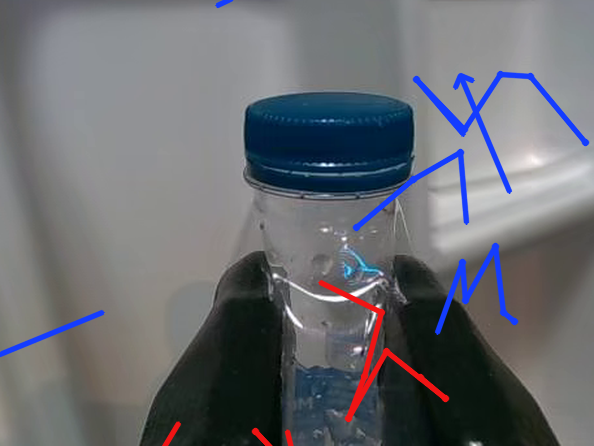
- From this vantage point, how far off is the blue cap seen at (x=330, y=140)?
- 3 inches
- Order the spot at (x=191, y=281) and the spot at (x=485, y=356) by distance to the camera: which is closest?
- the spot at (x=485, y=356)
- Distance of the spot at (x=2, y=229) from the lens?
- 6 inches
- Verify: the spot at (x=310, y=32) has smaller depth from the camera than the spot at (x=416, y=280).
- no
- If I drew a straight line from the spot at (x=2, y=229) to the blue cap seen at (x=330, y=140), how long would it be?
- 5 inches
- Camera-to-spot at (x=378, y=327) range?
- 3 inches
